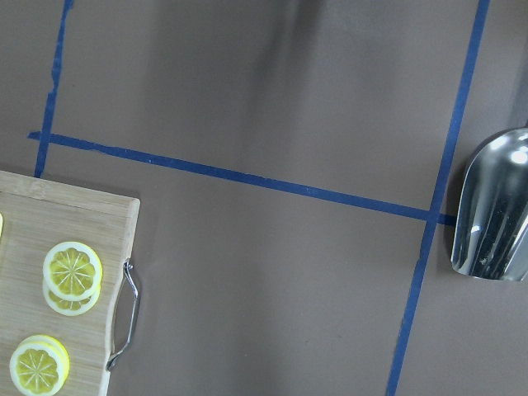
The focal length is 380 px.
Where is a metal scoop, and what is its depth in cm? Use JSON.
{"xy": [492, 219], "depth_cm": 35.0}
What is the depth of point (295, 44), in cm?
37.6
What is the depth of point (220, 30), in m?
0.379
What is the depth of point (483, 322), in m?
0.381
